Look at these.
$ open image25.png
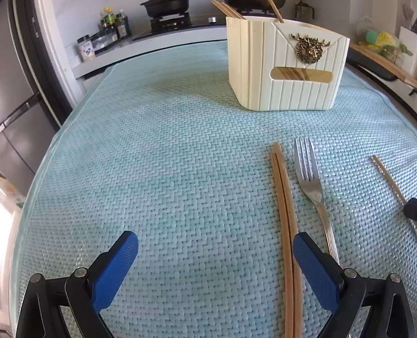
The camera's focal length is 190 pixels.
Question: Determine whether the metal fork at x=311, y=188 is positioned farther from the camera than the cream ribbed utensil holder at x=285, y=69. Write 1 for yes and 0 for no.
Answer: 0

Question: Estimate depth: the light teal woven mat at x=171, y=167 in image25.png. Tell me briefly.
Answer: It's roughly 190 millimeters from the lens.

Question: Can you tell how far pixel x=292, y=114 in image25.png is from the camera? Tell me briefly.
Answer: I'd estimate 234 millimeters.

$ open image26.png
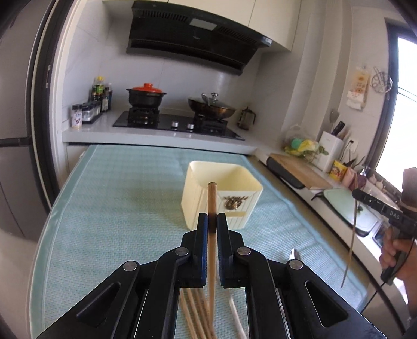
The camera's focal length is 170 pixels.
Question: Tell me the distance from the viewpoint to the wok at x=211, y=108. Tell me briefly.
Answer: The camera is 925 millimeters from the wok at x=211, y=108.

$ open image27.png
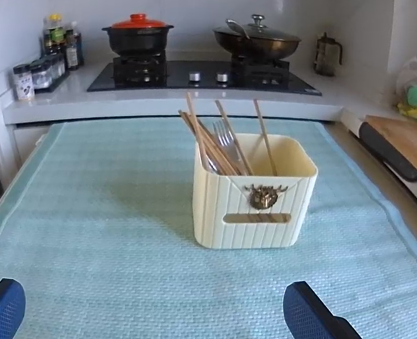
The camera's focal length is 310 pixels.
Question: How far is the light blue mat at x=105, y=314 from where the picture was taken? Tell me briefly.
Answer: Its depth is about 325 millimeters.

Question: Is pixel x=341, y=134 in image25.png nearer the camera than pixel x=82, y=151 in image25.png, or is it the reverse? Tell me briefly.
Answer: Pixel x=341, y=134 in image25.png, by the look of it.

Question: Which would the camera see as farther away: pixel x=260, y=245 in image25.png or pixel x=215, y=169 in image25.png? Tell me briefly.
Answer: Pixel x=215, y=169 in image25.png is more distant.

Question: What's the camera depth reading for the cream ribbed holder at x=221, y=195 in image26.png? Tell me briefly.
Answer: I'd estimate 332 millimeters.

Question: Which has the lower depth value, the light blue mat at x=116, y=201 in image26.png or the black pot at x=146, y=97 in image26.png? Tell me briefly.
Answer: The light blue mat, it seems.

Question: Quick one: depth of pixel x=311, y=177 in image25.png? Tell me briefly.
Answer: Somewhere near 162 millimeters.

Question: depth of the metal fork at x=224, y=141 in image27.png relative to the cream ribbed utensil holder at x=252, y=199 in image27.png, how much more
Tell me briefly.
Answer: Close to 87 millimeters.

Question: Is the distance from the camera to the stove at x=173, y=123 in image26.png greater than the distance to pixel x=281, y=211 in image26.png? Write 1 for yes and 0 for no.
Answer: 1

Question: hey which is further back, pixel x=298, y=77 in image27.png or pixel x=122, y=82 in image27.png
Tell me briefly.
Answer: Pixel x=298, y=77 in image27.png is more distant.

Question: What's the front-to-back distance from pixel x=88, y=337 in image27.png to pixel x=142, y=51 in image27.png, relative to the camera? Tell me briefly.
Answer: By about 691 millimeters.

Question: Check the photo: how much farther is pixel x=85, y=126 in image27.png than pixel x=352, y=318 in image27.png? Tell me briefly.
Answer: Just about 434 millimeters.

